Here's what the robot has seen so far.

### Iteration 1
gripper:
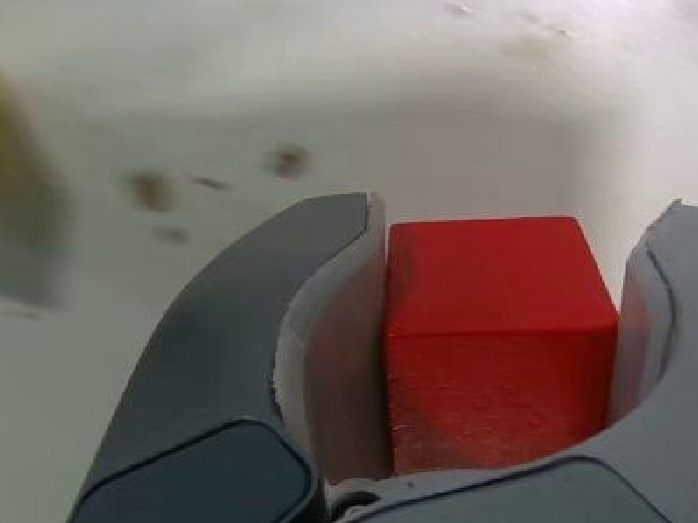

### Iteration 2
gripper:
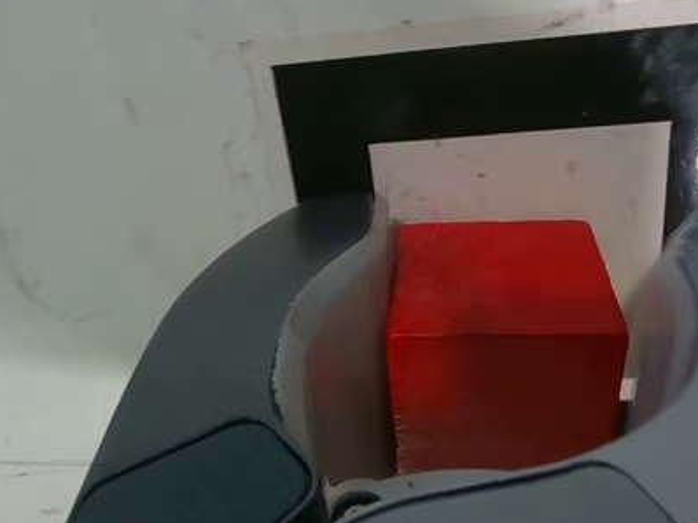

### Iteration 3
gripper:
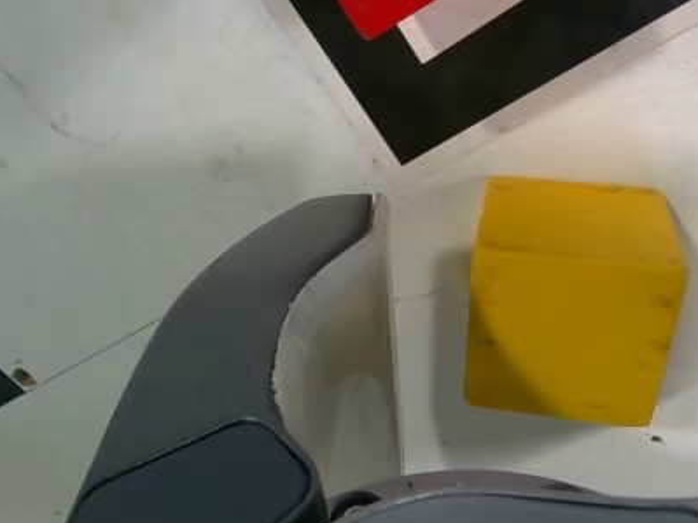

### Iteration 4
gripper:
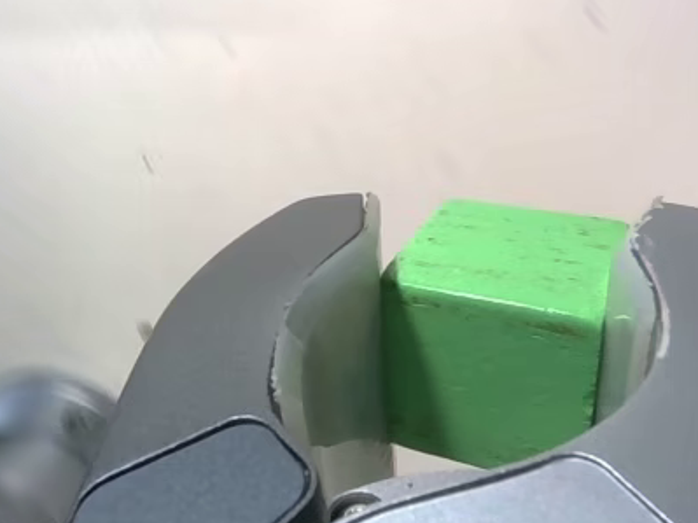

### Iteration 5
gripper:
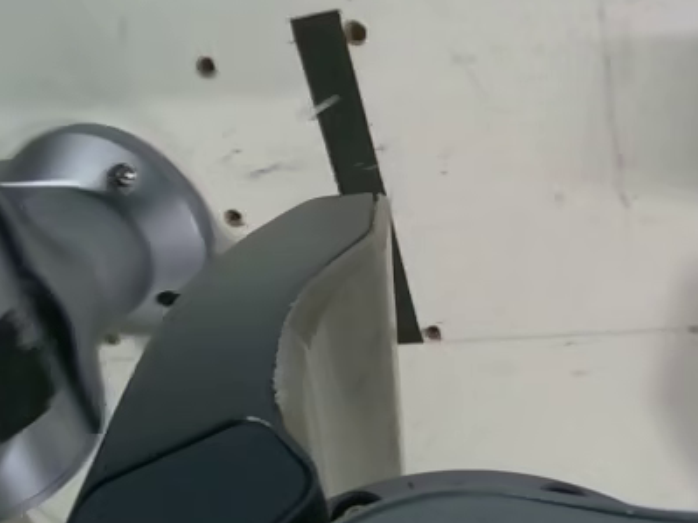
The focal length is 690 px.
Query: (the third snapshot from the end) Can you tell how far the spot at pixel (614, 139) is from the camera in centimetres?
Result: 15.2 centimeters
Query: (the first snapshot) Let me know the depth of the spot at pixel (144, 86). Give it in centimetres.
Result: 17.2 centimeters
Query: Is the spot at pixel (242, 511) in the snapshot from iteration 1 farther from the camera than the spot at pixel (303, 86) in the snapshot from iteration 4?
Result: No
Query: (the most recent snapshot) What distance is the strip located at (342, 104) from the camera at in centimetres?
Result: 27.1 centimeters
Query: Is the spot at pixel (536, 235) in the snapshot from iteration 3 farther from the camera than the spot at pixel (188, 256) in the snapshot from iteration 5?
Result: No
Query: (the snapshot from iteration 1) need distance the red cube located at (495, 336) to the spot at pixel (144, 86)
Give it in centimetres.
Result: 11.5 centimeters
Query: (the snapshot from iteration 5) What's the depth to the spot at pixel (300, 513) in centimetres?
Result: 6.4 centimeters
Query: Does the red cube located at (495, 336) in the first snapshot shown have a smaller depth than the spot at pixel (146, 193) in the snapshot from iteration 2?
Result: Yes
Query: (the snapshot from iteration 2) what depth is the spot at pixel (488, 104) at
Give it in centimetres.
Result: 13.7 centimeters
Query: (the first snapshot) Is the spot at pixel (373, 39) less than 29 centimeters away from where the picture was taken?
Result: Yes
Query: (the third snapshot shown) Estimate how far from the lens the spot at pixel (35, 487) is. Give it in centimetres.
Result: 27.8 centimeters
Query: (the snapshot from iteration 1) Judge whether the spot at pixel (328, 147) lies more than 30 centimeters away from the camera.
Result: No
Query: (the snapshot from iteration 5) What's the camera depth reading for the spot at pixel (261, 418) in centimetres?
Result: 7.3 centimeters
